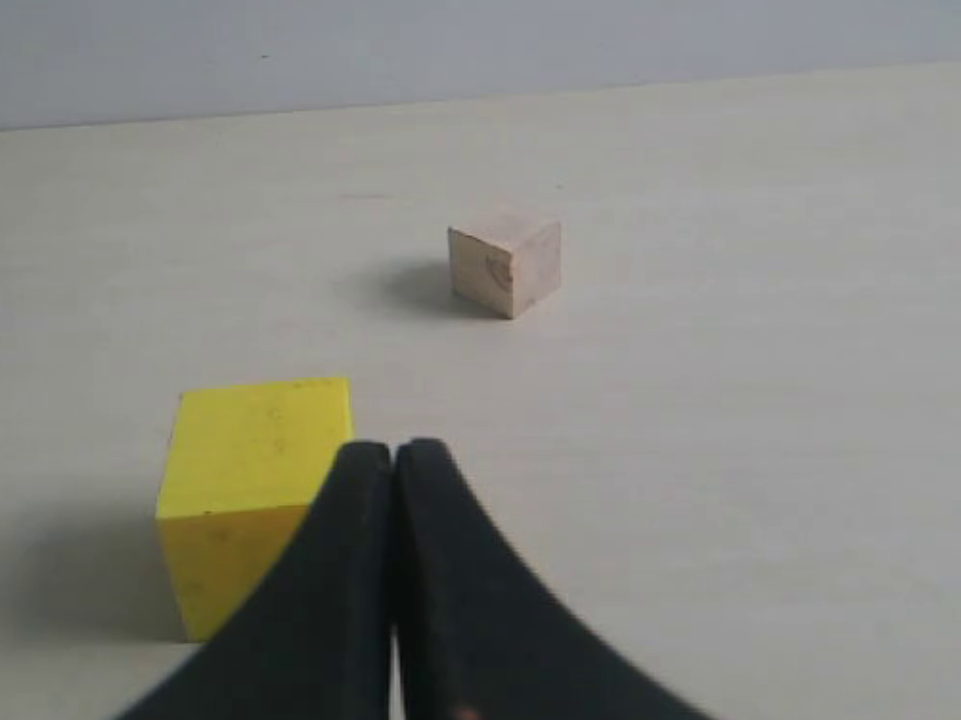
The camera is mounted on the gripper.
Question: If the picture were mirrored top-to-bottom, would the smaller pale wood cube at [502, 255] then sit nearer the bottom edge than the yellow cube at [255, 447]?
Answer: yes

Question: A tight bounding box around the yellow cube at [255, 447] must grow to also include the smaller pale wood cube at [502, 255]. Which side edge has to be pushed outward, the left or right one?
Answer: right

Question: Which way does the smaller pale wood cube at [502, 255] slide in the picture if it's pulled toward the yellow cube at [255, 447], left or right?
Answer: left

